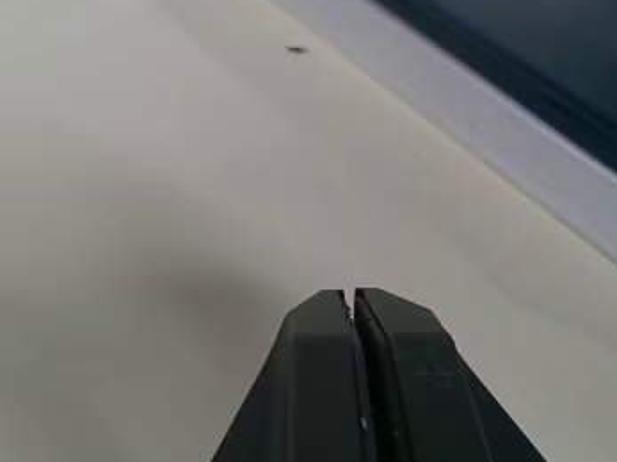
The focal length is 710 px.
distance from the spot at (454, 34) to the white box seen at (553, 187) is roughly 4.4 cm
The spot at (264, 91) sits 18.4 cm from the camera.
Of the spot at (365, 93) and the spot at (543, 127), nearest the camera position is the spot at (543, 127).
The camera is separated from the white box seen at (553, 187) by 16.3 cm.
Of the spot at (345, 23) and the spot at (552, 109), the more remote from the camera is the spot at (345, 23).
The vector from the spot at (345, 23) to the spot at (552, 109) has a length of 5.9 cm.
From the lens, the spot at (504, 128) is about 16.5 cm away.
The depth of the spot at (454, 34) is 17.2 cm.
